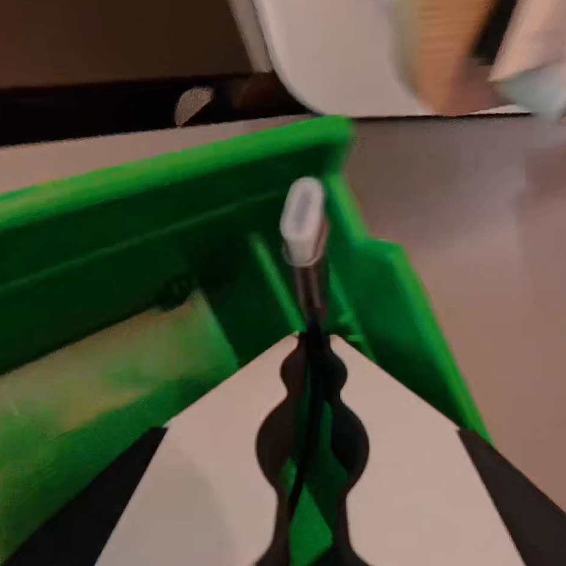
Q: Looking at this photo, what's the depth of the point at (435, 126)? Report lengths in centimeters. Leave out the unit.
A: 31
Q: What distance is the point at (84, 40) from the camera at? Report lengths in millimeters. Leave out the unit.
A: 219
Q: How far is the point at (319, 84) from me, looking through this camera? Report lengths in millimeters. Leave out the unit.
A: 265
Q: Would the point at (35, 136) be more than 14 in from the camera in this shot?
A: no
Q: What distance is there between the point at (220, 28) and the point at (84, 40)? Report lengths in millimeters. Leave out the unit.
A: 61
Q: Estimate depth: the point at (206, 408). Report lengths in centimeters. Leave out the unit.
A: 10
